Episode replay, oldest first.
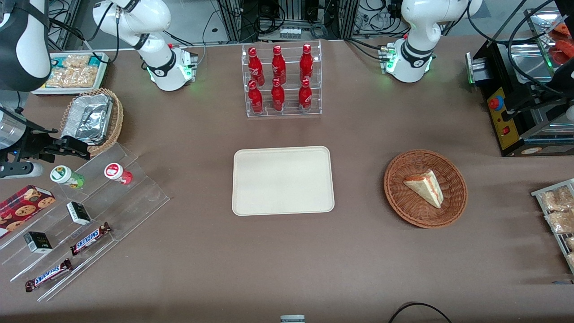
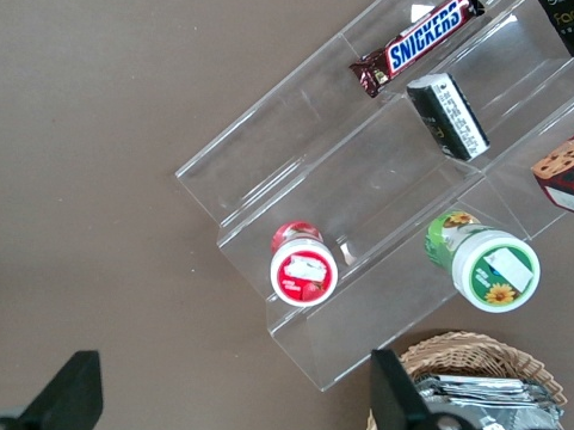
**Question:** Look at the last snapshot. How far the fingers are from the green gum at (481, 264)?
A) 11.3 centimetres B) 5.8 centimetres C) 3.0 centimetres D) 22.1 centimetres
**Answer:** D

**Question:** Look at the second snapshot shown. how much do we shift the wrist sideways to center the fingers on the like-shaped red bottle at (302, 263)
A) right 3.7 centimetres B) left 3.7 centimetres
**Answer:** A

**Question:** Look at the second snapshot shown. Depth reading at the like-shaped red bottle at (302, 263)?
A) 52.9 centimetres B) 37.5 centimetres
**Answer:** B

